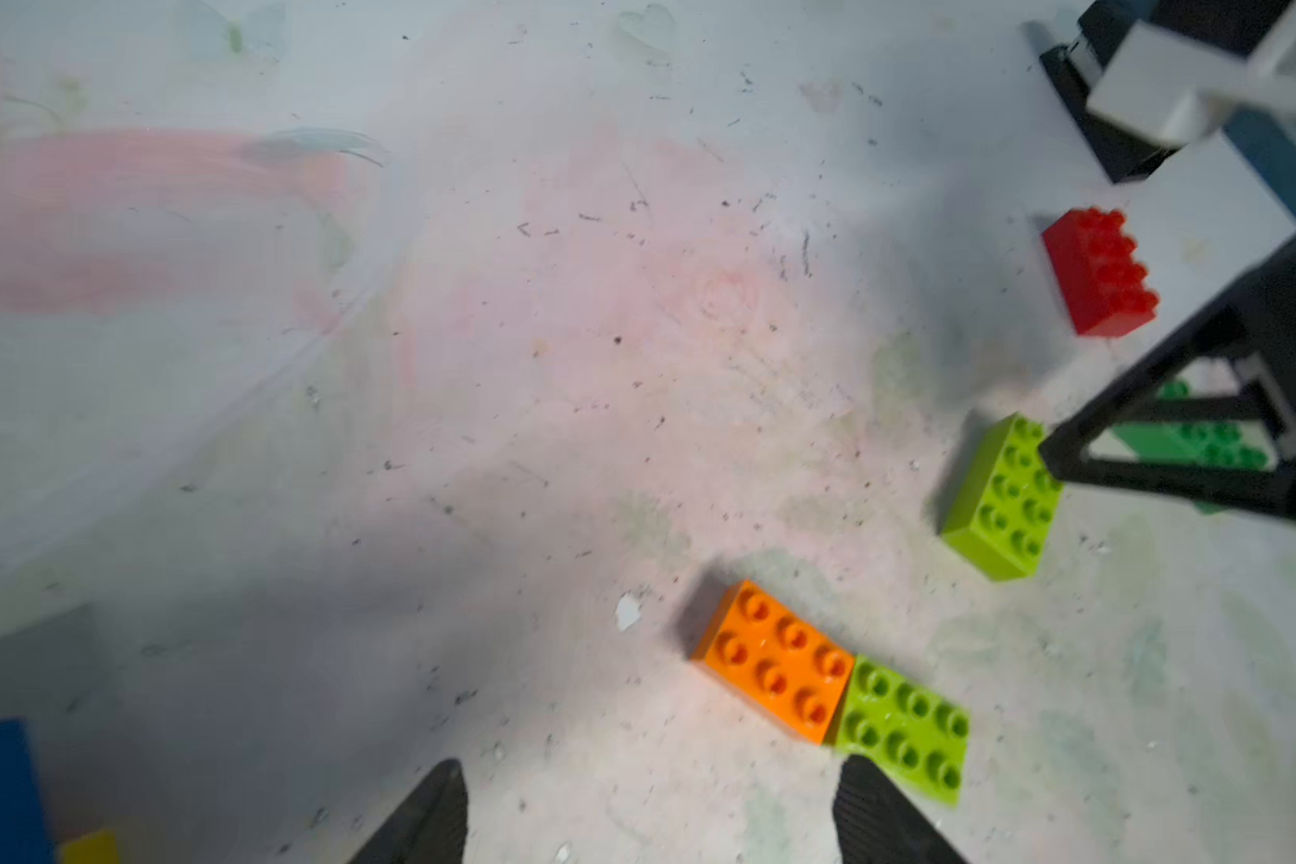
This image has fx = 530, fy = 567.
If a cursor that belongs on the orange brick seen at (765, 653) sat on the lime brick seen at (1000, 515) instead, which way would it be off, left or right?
right
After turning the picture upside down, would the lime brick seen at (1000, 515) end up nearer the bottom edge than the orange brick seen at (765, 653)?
yes
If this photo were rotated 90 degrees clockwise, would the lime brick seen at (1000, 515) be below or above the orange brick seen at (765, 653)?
below
